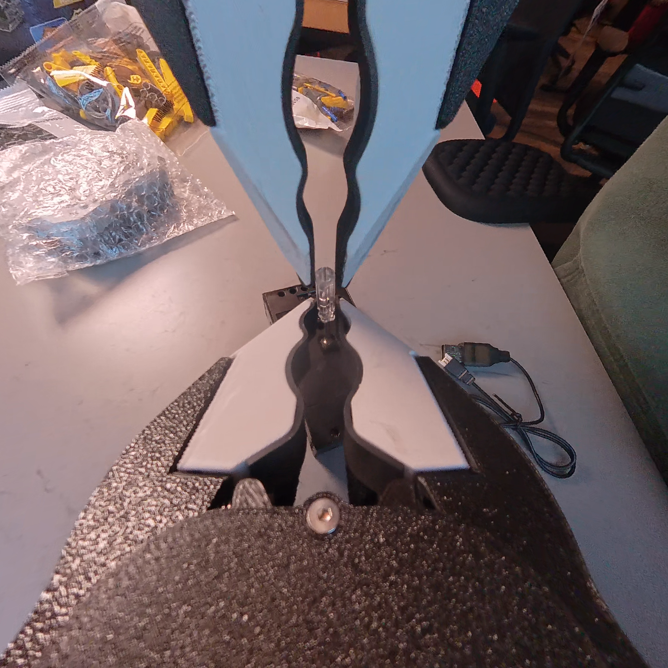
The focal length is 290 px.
The camera is separated from the spot at pixel (628, 535) by 164 mm.
The distance of the spot at pixel (96, 23) from the spot at pixel (351, 104) is about 291 mm.
From the lens, the spot at pixel (132, 649) is about 38 mm away.
In camera coordinates, the spot at pixel (11, 473) has a depth of 145 mm.
The spot at pixel (557, 74) sits deeper in the scene than the spot at pixel (96, 23), by 2181 mm.
